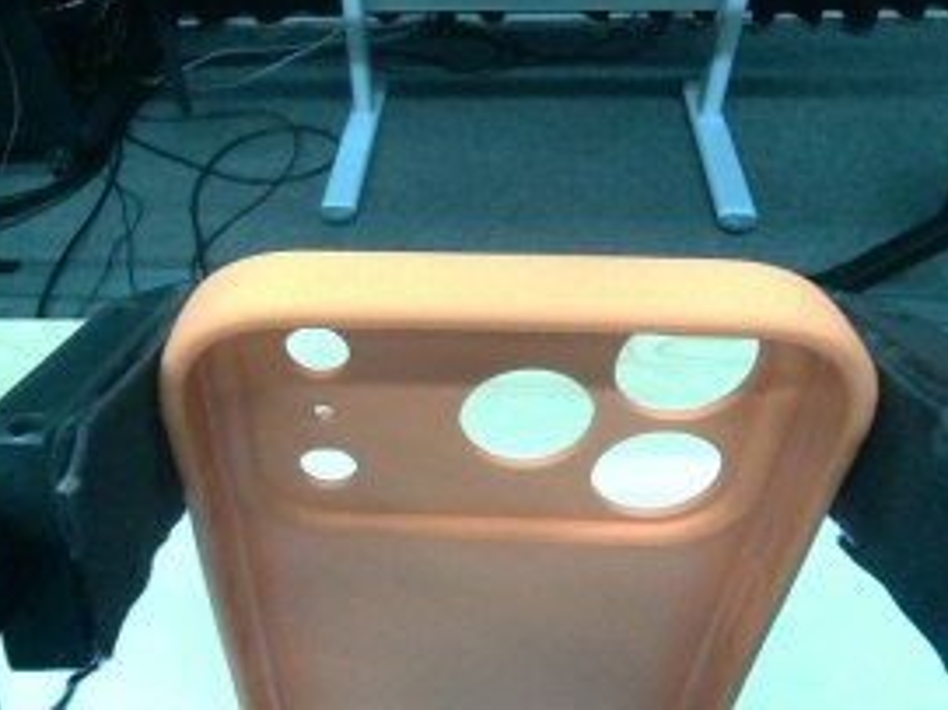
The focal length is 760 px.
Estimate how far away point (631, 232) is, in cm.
141.6
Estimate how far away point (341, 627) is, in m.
0.106
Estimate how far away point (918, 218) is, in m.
1.411
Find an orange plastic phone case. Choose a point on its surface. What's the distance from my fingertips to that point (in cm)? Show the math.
Where the fingertips would meet: pixel (478, 333), depth: about 11.2 cm
Orange plastic phone case: pixel (505, 526), depth: about 9.4 cm
Ahead = object depth - fingertip depth = 9.4 - 11.2 = -1.8 cm
Right of the fingertips: about 0.2 cm
Down from the fingertips: about 2.3 cm
Distance = sqrt(ahead^2 + right^2 + down^2) = sqrt((-1.8)^2 + 0.2^2 + 2.3^2) = 2.9 cm
